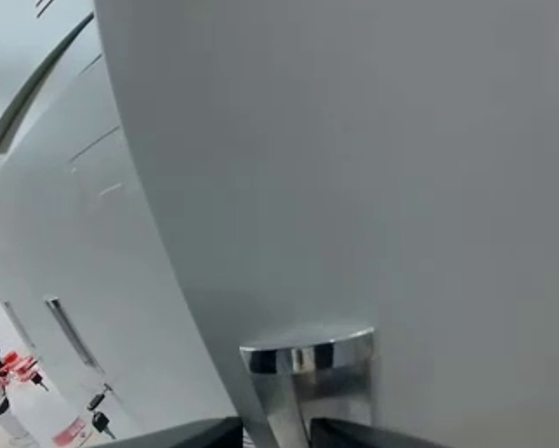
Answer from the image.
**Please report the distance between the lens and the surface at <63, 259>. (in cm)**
Roughly 19.9 centimetres from the viewpoint.

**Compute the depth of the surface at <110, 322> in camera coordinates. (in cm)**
The depth is 19.4 centimetres.

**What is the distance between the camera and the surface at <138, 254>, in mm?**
Depth: 162 millimetres.

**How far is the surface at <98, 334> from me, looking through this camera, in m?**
It's roughly 0.208 metres from the lens.

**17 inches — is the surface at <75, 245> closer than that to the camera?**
Yes.

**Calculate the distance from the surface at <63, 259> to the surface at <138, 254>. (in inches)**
My estimate is 4.4 inches.

